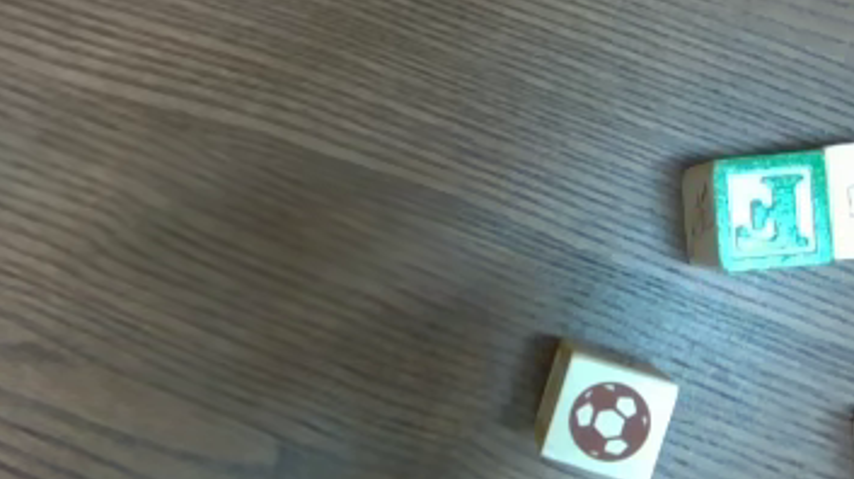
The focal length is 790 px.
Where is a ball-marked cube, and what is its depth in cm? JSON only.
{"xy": [606, 414], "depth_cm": 21.0}
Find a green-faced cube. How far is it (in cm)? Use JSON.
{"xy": [756, 197], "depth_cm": 20.8}
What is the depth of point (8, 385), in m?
0.246
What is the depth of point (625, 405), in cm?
21.0
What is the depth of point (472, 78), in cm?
24.1
